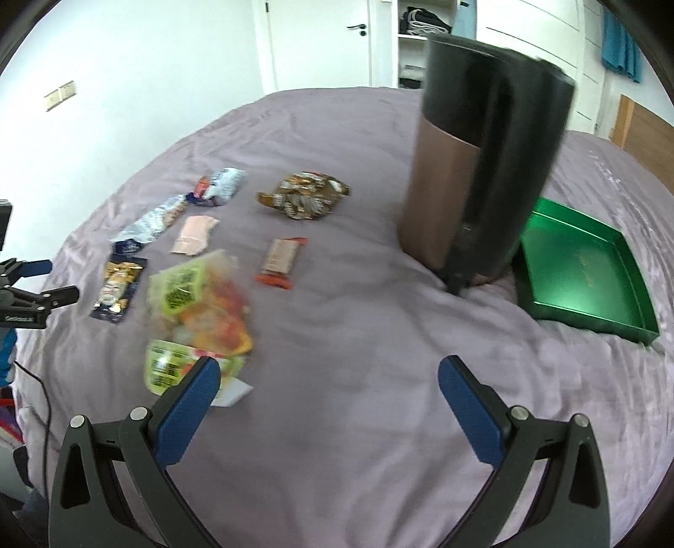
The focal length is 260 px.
Query: Estimate how far from the lens pixel [348, 104] is.
Result: 633 millimeters
Query: what depth is pixel [176, 210] at
Result: 299 millimeters
Query: What's the depth to pixel [421, 371]?
Result: 168 millimeters
